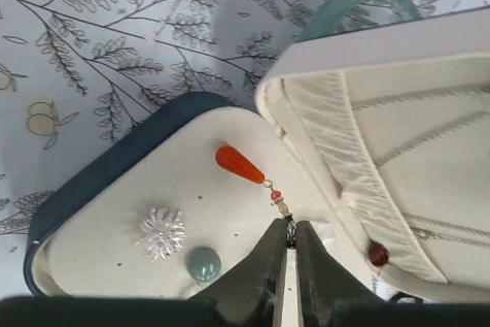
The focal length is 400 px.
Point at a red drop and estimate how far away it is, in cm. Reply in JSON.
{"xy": [230, 160], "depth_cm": 15.6}
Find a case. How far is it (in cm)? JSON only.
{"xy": [433, 139], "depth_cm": 14.2}
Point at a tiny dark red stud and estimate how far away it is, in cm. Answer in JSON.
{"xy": [379, 254], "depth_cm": 22.3}
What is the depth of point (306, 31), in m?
0.183
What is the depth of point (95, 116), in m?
0.161
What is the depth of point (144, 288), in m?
0.166
